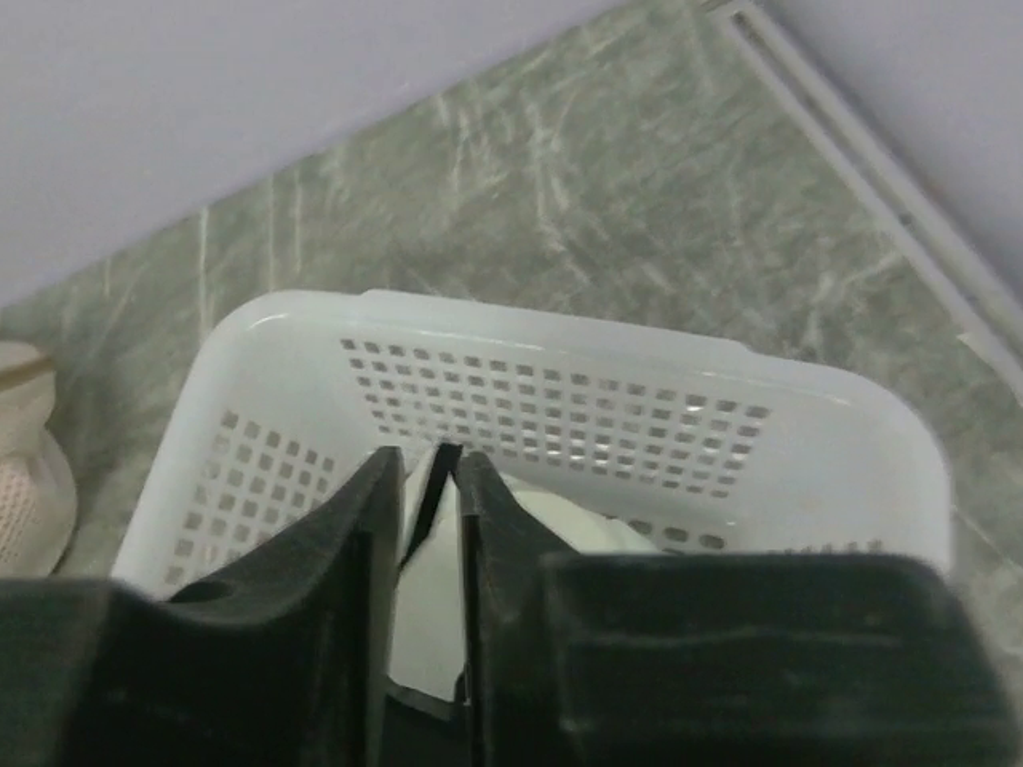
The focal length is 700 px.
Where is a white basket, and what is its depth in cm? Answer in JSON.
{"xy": [747, 451], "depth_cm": 26.6}
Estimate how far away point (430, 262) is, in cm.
38.9
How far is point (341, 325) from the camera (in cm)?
27.0
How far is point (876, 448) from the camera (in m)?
0.219
